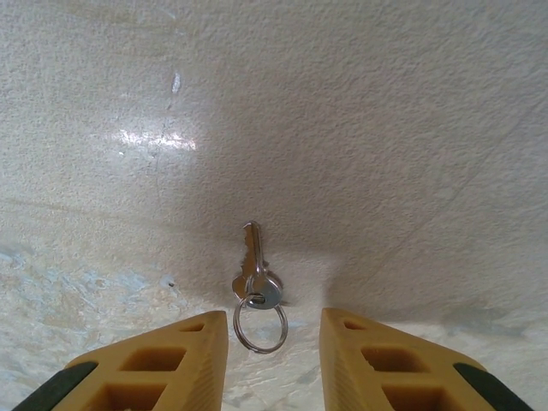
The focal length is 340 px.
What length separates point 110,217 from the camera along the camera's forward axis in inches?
3.37

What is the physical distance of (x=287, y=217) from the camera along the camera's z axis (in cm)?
7.7

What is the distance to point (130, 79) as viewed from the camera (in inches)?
2.48

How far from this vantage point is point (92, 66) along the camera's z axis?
0.205ft

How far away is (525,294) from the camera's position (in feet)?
0.266

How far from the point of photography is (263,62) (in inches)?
2.28

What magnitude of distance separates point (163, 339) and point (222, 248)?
0.025 m

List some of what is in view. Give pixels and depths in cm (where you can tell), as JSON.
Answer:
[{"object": "key", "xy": [250, 258], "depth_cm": 8.7}, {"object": "table", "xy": [385, 128], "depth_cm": 6.2}, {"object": "ring", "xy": [259, 327]}]

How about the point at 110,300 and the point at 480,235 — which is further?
the point at 110,300

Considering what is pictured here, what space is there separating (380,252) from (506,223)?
0.026m

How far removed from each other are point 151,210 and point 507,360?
0.108 m

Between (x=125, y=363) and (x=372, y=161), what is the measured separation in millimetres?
63

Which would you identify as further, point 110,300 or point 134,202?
point 110,300

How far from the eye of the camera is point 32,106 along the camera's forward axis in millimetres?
70

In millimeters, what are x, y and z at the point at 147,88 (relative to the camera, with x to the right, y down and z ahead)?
(-24, -22, 64)

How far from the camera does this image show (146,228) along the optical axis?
86 mm

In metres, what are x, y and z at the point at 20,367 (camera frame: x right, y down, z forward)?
(-0.113, 0.074, 0.150)

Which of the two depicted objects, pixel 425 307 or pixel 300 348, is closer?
pixel 425 307
